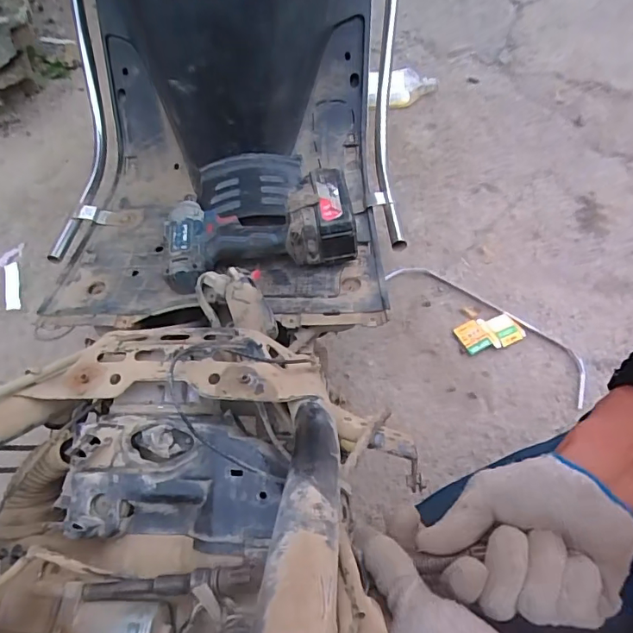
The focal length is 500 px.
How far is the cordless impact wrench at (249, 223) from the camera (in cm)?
63.9
